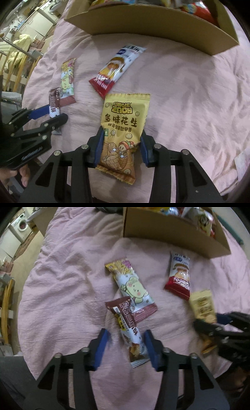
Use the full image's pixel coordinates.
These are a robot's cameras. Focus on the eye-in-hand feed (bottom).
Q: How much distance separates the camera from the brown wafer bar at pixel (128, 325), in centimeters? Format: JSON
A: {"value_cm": 10.1}
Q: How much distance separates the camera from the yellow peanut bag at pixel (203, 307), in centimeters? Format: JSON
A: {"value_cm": 11.5}
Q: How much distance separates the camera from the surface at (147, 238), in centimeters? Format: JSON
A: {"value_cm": 16.2}
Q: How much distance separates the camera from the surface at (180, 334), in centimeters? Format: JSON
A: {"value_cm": 12.2}
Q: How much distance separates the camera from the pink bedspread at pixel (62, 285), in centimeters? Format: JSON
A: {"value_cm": 12.9}
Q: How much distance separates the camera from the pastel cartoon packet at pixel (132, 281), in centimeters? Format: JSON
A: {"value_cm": 12.2}
